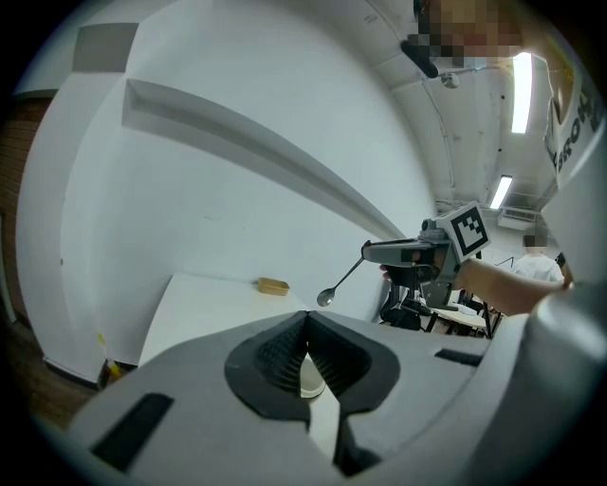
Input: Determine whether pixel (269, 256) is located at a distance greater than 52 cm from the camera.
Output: yep
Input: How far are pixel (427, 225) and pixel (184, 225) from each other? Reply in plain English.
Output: 87.0 cm or so.
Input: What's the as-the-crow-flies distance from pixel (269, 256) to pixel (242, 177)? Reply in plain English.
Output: About 47.7 cm apart.
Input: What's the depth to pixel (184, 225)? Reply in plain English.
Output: It's roughly 56.0 cm from the lens.
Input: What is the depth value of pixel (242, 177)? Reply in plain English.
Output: It's roughly 68.5 cm from the lens.
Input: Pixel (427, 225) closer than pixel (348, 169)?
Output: yep
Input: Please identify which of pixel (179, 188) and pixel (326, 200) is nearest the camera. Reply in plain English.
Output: Going with pixel (179, 188).
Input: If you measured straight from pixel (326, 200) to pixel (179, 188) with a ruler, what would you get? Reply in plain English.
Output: ~91.0 cm
